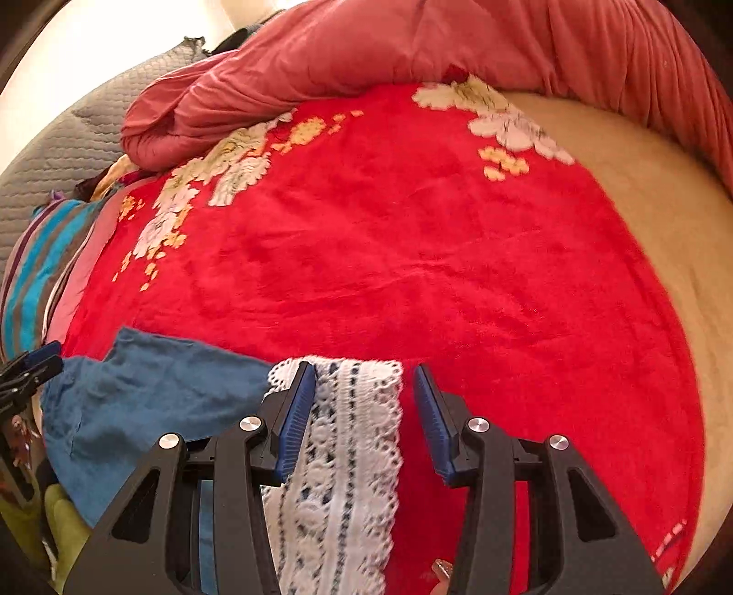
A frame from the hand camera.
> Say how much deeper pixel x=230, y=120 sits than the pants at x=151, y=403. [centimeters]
29.2 cm
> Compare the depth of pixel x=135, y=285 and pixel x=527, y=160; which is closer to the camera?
pixel x=527, y=160
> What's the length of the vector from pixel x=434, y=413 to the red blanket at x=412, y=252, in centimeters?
11.3 cm
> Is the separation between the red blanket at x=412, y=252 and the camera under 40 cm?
yes
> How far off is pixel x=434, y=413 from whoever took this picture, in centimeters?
8.5 cm
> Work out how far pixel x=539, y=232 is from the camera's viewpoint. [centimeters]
14.8 cm
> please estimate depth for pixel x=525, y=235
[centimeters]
15.1 cm
